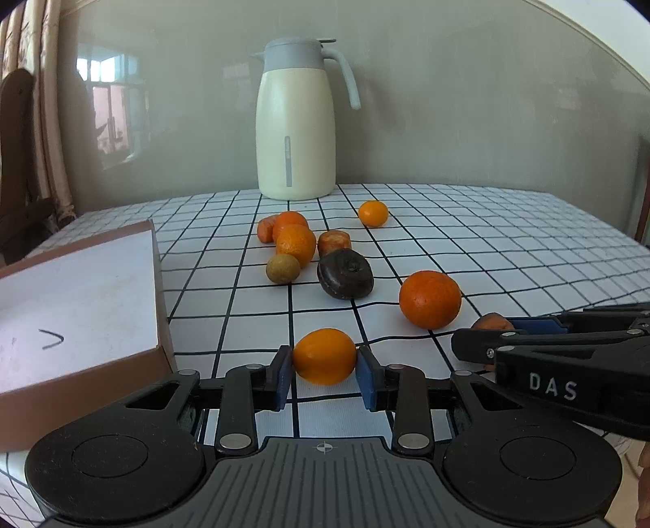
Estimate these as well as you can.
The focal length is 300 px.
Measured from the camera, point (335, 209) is 43.0 cm away.
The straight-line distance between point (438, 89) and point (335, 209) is 38.1 cm.
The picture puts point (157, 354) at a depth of 11.9 cm.
